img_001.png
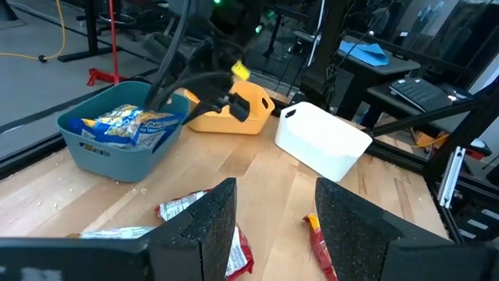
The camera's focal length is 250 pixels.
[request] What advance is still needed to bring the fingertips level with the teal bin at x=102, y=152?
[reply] roughly 243 millimetres
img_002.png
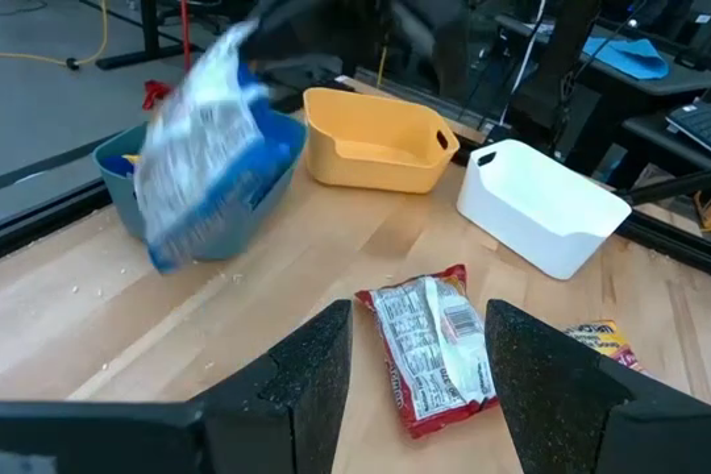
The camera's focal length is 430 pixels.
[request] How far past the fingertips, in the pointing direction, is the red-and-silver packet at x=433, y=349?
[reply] roughly 209 millimetres
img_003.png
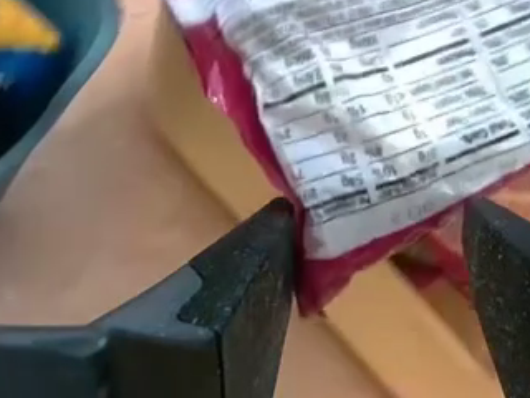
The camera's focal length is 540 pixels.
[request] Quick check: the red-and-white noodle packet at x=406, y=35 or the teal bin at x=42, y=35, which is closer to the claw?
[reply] the red-and-white noodle packet
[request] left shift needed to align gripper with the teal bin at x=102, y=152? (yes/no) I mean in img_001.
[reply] yes
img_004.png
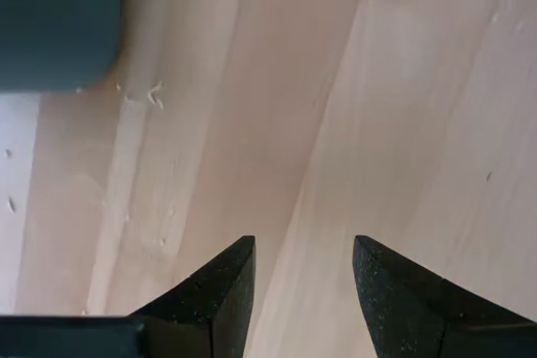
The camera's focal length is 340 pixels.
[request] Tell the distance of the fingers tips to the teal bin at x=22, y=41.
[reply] roughly 113 millimetres
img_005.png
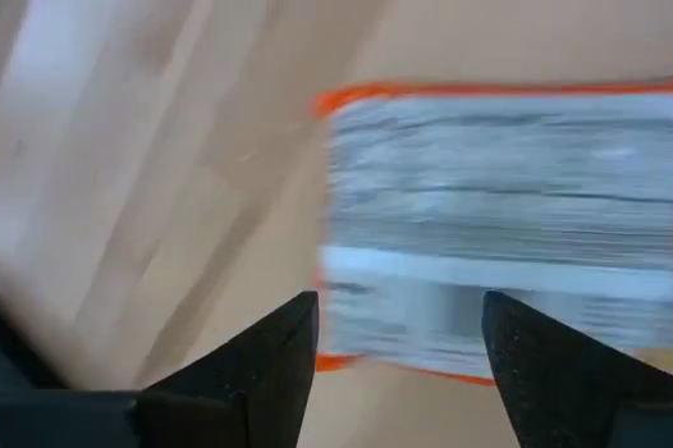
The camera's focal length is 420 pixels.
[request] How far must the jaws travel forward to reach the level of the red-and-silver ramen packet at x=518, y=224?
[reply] roughly 66 millimetres
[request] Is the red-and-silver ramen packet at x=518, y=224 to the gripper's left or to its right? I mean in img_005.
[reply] right
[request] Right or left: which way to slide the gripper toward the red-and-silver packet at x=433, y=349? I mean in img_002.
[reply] right
